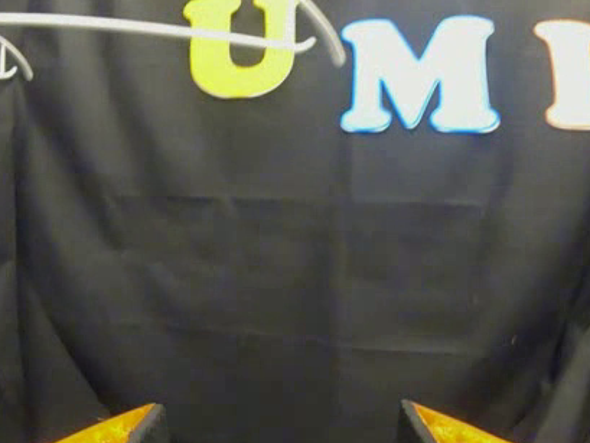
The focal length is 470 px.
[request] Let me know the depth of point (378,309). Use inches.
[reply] Point (378,309) lies at roughly 38.9 in from the camera.
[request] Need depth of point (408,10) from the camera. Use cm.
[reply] The depth of point (408,10) is 91.5 cm.
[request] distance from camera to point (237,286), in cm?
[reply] Relative to the camera, point (237,286) sits at a depth of 104.2 cm.
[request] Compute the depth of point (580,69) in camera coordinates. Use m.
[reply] Seen from the camera, point (580,69) lies at a depth of 0.827 m.
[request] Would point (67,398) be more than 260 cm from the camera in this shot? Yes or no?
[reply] No
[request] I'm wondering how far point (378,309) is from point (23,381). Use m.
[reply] Going straight from point (23,381) to point (378,309) covers 0.939 m.
